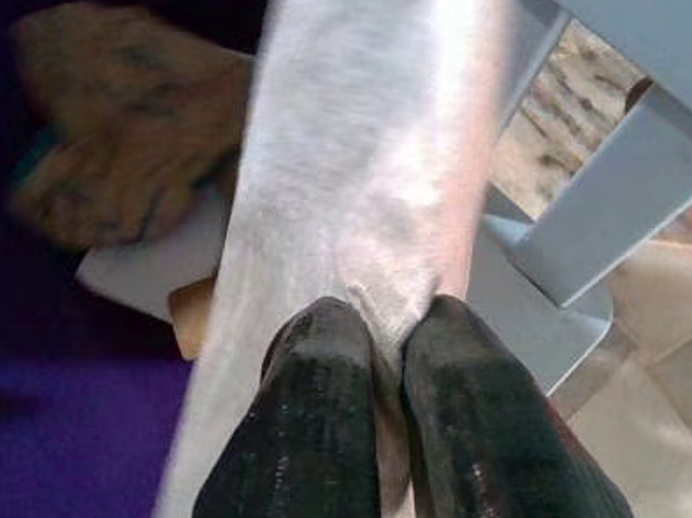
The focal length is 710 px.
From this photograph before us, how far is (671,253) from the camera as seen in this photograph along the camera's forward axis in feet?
2.496

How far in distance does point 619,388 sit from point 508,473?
0.711 m

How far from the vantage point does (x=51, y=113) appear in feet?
1.146

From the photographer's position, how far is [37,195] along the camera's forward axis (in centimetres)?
35.3

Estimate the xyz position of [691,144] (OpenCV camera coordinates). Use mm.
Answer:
(137, -45, 289)

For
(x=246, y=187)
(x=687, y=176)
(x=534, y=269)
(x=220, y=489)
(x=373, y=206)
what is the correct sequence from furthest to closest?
(x=534, y=269)
(x=687, y=176)
(x=246, y=187)
(x=373, y=206)
(x=220, y=489)

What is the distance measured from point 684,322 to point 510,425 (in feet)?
2.454

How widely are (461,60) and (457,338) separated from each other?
0.149 feet

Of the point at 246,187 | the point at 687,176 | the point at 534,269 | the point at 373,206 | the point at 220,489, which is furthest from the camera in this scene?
the point at 534,269

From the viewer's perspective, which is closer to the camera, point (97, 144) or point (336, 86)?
point (336, 86)

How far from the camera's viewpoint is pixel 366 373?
0.075 meters

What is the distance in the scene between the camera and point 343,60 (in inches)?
4.34

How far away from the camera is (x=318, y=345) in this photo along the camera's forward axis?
77 mm

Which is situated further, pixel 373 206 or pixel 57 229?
pixel 57 229

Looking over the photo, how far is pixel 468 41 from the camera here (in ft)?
0.345

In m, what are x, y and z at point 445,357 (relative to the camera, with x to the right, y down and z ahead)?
(0.010, 0.011, 0.076)

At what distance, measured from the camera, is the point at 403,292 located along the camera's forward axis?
0.089m

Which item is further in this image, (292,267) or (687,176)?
(687,176)

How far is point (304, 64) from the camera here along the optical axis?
0.115 m

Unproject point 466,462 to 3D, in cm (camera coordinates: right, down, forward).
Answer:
(1.1, 1.8, 6.4)

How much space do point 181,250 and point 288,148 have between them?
0.897 feet
